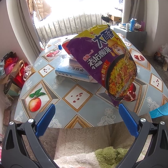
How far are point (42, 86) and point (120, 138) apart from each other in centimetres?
31.9

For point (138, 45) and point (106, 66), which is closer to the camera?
point (106, 66)

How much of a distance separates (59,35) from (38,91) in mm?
2331

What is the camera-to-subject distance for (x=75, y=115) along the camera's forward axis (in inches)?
7.67

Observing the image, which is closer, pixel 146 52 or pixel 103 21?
pixel 146 52

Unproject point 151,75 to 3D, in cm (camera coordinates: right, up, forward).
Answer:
(26.4, 3.3, 22.4)

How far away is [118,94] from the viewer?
18.9cm

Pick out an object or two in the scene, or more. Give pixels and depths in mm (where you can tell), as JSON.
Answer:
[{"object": "floor", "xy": [13, 104]}, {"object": "patterned blue-grey tablecloth-covered table", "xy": [50, 90], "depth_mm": 257}, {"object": "cream fleece blanket", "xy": [87, 142], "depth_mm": 173}, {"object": "bright blue plastic mesh wastebasket", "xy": [164, 109]}]

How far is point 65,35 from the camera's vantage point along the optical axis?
2001 mm

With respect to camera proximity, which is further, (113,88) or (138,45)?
(138,45)

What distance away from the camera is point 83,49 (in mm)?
187

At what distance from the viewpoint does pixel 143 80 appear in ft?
0.71

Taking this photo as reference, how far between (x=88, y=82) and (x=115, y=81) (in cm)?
9.4

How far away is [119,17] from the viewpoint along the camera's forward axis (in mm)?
1018

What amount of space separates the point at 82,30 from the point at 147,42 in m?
1.76

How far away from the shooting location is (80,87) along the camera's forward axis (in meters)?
0.25

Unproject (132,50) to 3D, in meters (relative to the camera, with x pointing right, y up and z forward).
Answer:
(0.251, 0.175, 0.333)

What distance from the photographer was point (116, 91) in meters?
0.19
